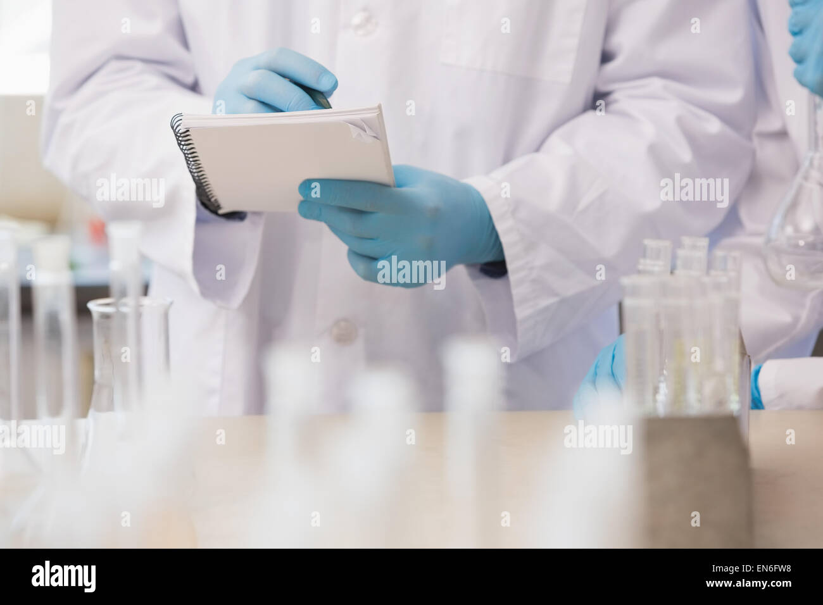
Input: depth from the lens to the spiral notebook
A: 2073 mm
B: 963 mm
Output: B
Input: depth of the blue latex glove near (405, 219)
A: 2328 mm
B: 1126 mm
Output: B
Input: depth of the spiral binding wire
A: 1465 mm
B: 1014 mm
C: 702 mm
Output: B
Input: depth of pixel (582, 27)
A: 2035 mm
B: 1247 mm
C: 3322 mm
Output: B
